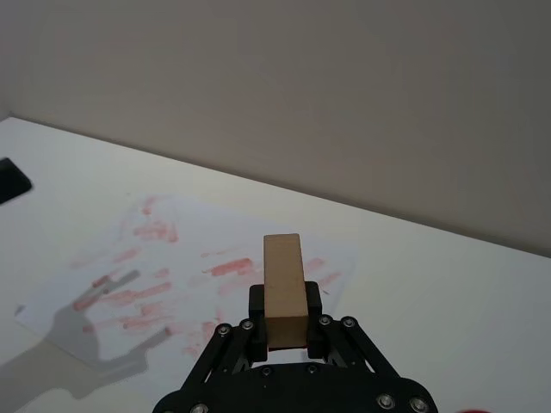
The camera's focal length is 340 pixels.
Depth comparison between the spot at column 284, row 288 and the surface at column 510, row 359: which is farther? I think the surface at column 510, row 359.
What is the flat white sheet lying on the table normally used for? It is normally used for writing or drawing on.
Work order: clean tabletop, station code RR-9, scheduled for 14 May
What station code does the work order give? RR-9
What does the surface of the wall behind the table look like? Plain, with no pattern
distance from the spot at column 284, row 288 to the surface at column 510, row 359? The distance is about 29.0 centimeters.
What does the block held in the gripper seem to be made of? Probably wood
